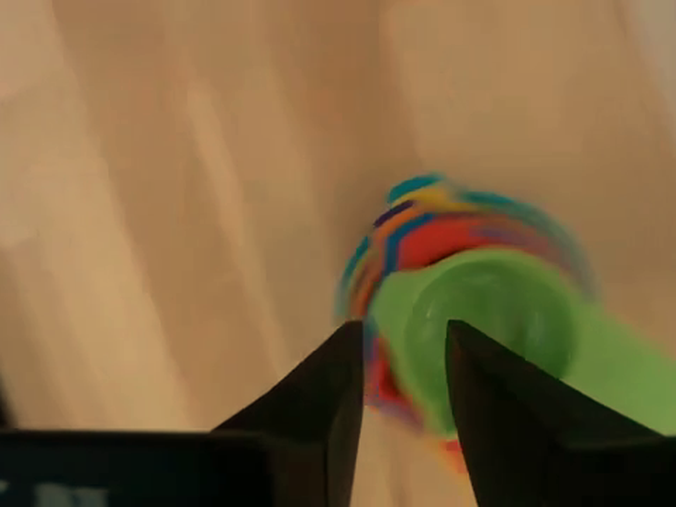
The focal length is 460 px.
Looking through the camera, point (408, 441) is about 21 cm away.
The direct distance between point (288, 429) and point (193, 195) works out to 17 cm.
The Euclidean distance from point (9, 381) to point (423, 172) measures 23 cm.
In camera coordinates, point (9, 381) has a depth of 24 cm.
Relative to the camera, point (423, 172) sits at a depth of 19 cm.
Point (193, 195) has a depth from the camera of 21 cm.
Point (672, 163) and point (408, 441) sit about 16 cm from each other.
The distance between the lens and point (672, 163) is 18 cm.
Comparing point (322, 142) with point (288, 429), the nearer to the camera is point (288, 429).
